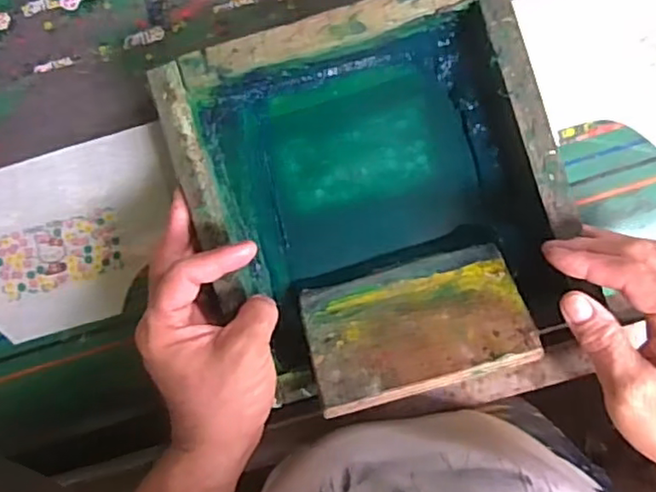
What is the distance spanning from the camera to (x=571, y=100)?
468 millimetres

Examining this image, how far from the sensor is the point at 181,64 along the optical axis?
0.438m

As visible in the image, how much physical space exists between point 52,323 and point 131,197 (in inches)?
4.63

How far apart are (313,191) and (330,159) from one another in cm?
2.7

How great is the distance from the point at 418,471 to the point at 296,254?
0.179 m

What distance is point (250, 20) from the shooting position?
1.596 ft

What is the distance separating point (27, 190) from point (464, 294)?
34.5cm

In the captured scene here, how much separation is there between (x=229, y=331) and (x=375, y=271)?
4.69 inches

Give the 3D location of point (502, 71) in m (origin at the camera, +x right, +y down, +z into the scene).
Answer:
(0.116, -0.116, 0.419)

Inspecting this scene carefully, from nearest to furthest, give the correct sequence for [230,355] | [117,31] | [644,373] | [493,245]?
[644,373] → [230,355] → [493,245] → [117,31]

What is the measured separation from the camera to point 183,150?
17.18 inches

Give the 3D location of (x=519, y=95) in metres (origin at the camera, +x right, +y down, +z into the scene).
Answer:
(0.127, -0.100, 0.419)

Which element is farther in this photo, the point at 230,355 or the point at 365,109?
the point at 365,109

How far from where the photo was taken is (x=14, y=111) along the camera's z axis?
50.0 centimetres

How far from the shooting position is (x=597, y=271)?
1.200 feet

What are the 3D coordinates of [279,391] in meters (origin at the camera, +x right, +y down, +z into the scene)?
(-0.033, 0.099, 0.430)

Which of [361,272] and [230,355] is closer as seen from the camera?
[230,355]

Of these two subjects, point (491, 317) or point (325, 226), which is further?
point (325, 226)

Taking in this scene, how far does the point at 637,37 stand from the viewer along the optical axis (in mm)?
465

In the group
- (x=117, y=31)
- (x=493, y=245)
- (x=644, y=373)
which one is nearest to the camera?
(x=644, y=373)

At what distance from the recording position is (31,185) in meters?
0.496

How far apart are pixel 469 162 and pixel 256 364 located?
0.215 m

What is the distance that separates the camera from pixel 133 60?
498 millimetres
